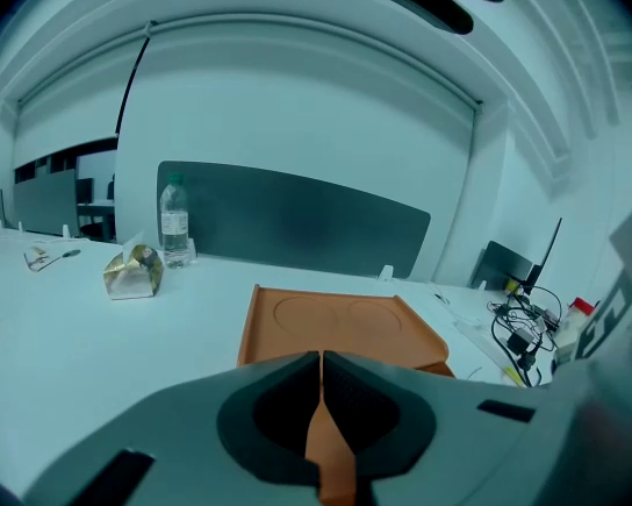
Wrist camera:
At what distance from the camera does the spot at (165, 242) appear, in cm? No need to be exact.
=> Roughly 36 cm from the viewpoint.
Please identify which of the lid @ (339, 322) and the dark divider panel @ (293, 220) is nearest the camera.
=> That's the lid.
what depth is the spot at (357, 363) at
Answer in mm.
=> It's about 81 mm away.
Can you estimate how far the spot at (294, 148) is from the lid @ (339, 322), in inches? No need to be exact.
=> ~27 in
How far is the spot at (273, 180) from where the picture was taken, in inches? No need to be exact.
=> I'd say 17 in.
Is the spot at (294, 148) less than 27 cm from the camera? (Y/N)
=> N
